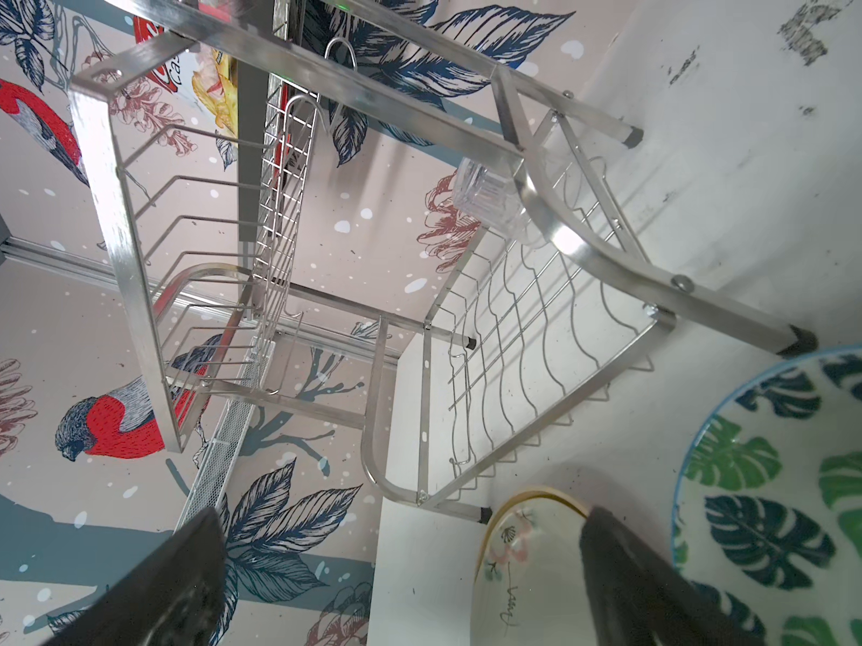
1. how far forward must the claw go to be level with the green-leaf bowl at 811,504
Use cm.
Looks like 2.2 cm.
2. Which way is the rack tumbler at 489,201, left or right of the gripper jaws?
Right for the rack tumbler at 489,201.
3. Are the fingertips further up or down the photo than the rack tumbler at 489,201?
The fingertips are further down in the photo.
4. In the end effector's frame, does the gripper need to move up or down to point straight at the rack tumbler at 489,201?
In the gripper's frame, pointing straight at the rack tumbler at 489,201 requires the gripper to move up.
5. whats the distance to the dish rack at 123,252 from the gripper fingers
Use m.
Around 0.164 m, I'd say.
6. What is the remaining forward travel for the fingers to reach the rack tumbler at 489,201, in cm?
27.2 cm from the fingertips.
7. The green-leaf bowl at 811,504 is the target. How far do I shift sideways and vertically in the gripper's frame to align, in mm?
It's 143 mm right and 23 mm down in the gripper's frame.
